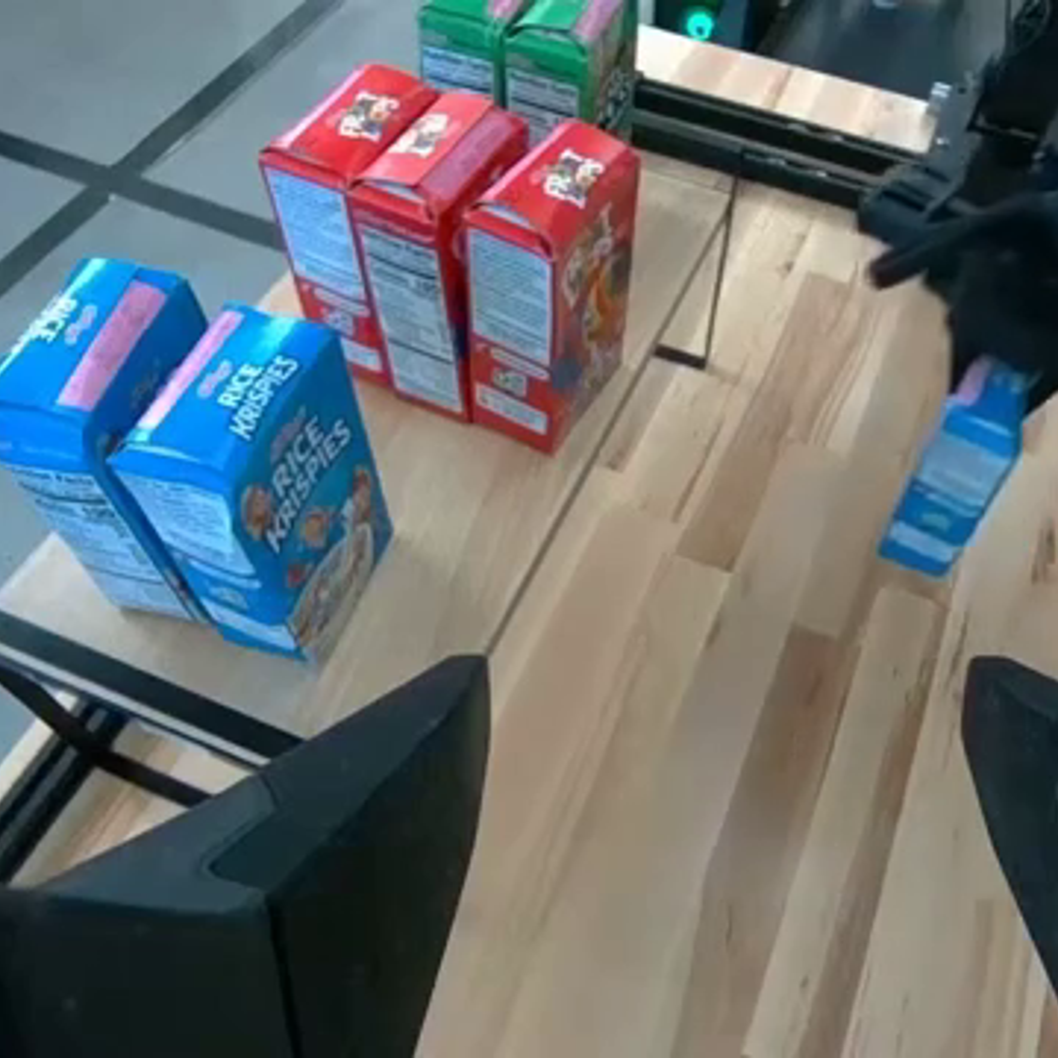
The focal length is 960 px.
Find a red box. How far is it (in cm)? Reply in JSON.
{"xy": [551, 221], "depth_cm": 35.0}
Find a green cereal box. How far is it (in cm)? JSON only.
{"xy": [571, 45], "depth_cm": 42.4}
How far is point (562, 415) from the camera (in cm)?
43.1
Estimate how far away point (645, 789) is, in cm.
51.4
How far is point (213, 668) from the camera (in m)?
0.375
